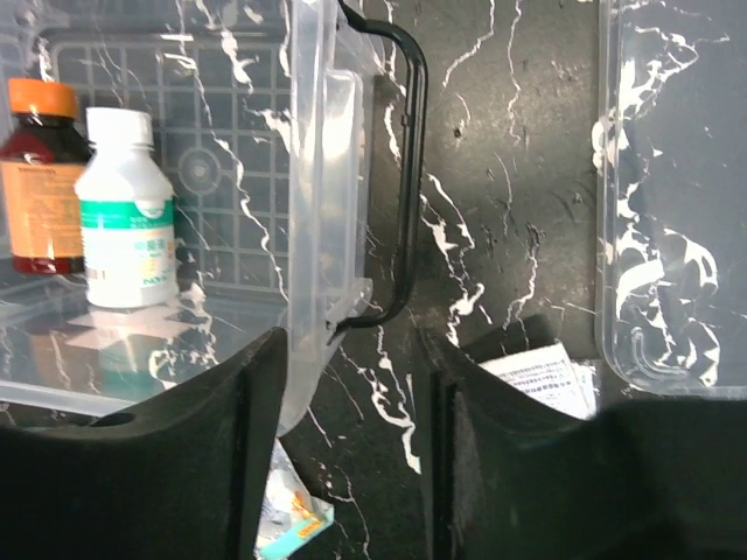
State whether the brown bottle at (44, 154) appears left or right of the gripper.
Left
What is the distance between the camera and the teal packet at (294, 516)? Roughly is fine.
11 inches
Report the distance the brown bottle at (44, 154) lies ahead of the fingertips along the gripper's heading. Roughly is fine.
5 inches
need to line the fingers up with the teal packet at (294, 516), which way, left or right?
Left
